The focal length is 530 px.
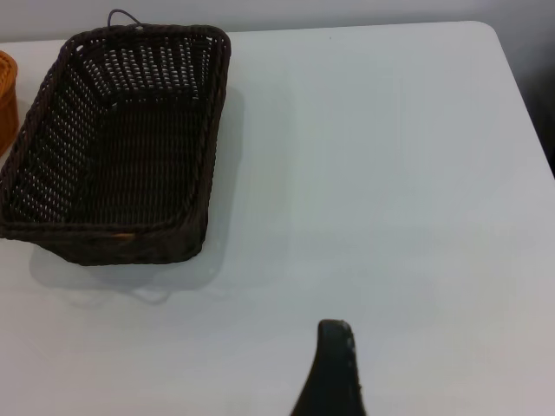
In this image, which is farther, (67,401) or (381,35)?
(381,35)

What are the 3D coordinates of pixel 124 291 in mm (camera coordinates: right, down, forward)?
(-146, 78, 521)

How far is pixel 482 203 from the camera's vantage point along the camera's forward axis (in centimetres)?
55.9

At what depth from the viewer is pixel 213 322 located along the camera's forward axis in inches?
19.66

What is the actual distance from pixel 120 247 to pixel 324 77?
348mm

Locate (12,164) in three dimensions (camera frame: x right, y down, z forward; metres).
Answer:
(-0.246, -0.046, 0.503)

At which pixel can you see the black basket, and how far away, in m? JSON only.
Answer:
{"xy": [117, 147], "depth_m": 0.620}

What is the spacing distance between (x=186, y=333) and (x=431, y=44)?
0.487 meters

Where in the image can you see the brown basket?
[4,95]

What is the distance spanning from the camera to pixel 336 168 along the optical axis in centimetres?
59.4

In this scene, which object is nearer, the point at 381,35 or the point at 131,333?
the point at 131,333

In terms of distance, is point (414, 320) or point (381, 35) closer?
point (414, 320)

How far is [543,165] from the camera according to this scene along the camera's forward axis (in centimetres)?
58.3

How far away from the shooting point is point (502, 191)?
1.859ft

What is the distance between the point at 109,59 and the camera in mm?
630

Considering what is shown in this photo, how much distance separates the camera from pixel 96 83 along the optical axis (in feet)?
2.113

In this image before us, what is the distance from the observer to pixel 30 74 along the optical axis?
70.8 centimetres

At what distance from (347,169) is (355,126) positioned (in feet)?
0.213

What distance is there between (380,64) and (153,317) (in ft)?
1.395
